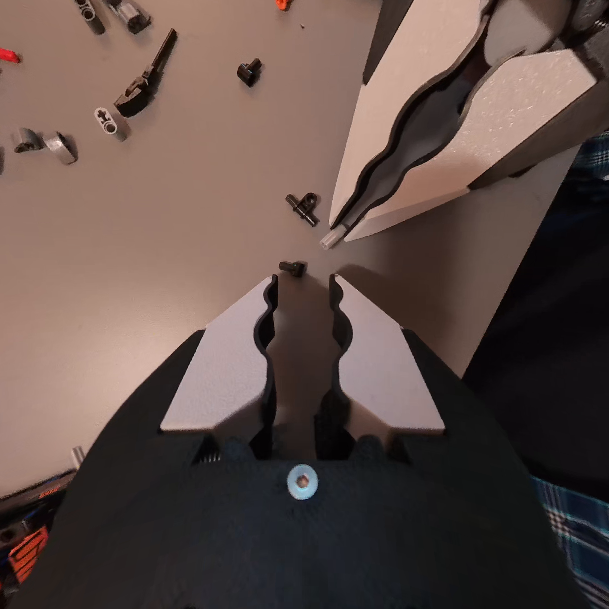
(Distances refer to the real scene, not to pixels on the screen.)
- From the spot at pixel [110, 403], how far is the spot at pixel [58, 120]? No need to be exact.
- Best guess: 7in.
- Please report the distance between the lens and the spot at pixel [110, 403]. No need to be exact.
- It's 6in away.
- Estimate how far from the lens the spot at pixel [588, 437] is. No need to be exact.
- Around 5in.
- Range to the spot at pixel [264, 368]? No need to be exact.
- Close to 3in.
- What distance is the spot at pixel [58, 120] from the camera at? No need to be exact.
- Approximately 6in.
- What's the camera's distance to the spot at pixel [351, 389]? No need to be exact.
- I'd estimate 3in.
- Looking at this photo, is the spot at pixel [190, 422] farther from the camera than the spot at pixel [540, 447]?
- no
